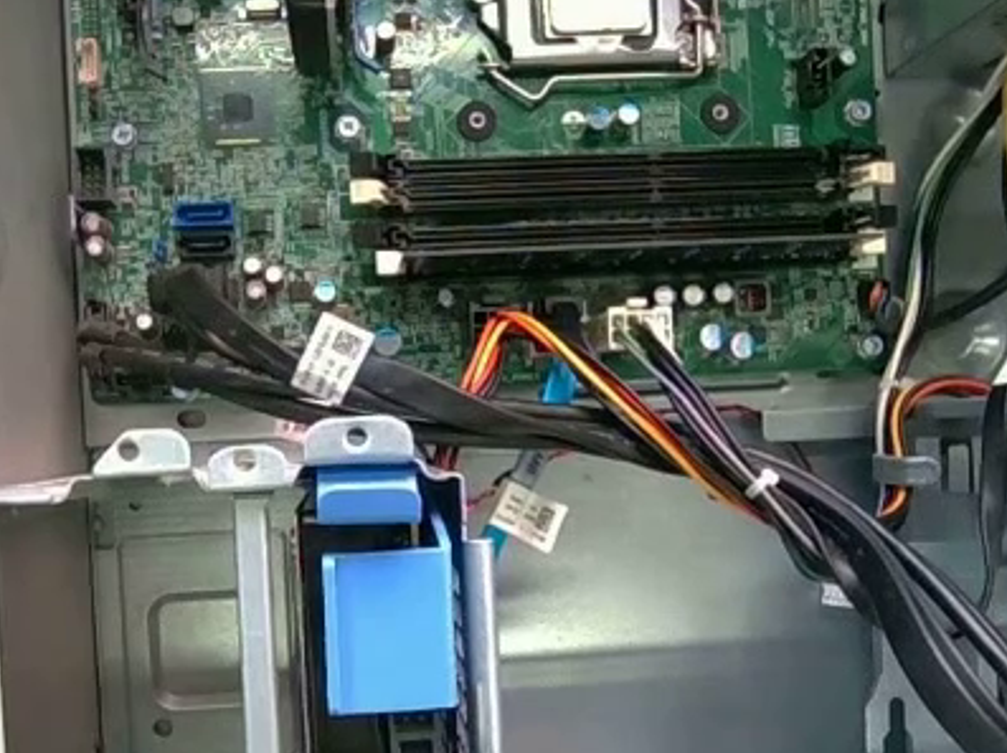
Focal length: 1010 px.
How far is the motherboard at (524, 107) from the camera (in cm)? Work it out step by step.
Real span ≈ 24.6 cm
Edges: (72, 107), (876, 107)
Span in the image = 876 - 72 = 804 px
Distance from the camera = focal length · real span / span in the image = 1010 · 24.6 / 804 = 30.9 cm
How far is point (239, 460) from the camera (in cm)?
16.2
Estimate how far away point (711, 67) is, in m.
0.307
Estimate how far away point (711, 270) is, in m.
0.304
